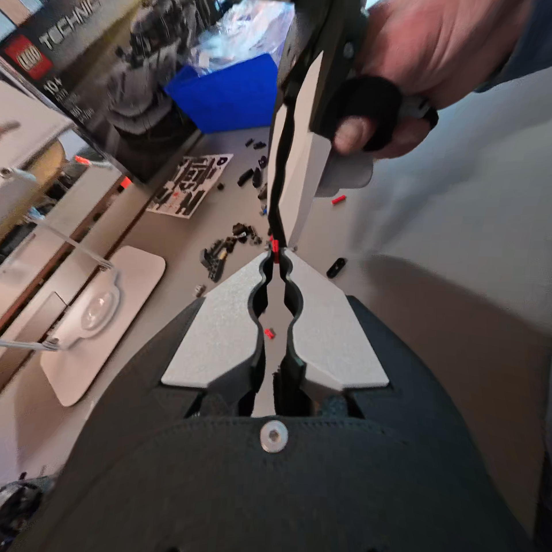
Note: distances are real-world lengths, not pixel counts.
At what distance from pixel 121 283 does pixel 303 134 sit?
14.77 inches

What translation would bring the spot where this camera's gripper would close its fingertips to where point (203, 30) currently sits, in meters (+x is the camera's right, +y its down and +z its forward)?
(-0.154, -0.505, 0.339)

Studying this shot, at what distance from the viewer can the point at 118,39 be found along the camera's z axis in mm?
415

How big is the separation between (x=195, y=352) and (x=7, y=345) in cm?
37.6

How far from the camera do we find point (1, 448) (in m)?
0.315

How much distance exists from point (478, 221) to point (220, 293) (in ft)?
0.725

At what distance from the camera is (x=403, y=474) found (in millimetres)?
44

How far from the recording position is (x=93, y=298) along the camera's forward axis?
373mm

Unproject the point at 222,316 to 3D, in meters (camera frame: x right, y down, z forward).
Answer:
(-0.020, 0.015, 0.085)

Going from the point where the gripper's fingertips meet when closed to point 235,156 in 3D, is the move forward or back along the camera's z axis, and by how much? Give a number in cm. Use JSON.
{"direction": "forward", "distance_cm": 26.9}

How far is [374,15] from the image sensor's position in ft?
0.441

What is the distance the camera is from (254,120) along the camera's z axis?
422mm

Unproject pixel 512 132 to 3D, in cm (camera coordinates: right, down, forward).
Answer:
(22.1, -13.4, 21.7)

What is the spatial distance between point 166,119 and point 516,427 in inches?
27.30

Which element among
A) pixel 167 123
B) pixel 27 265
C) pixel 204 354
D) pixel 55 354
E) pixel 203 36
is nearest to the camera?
pixel 204 354

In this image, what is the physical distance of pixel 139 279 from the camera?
36.0cm

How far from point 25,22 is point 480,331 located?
0.685 metres

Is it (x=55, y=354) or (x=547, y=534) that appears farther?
(x=55, y=354)

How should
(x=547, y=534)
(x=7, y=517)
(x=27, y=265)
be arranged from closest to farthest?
(x=547, y=534)
(x=7, y=517)
(x=27, y=265)

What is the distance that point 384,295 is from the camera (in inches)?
7.76

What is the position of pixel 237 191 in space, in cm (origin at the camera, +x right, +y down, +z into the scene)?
(-6.1, -13.4, 36.6)

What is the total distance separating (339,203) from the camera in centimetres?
26.6

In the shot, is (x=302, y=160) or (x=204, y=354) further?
(x=302, y=160)

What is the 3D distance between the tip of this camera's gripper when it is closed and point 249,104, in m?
0.368

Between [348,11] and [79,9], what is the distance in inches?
21.07

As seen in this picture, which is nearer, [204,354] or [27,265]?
[204,354]

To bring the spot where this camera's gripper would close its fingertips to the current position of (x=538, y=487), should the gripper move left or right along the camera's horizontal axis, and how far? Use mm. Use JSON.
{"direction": "right", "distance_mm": 135}
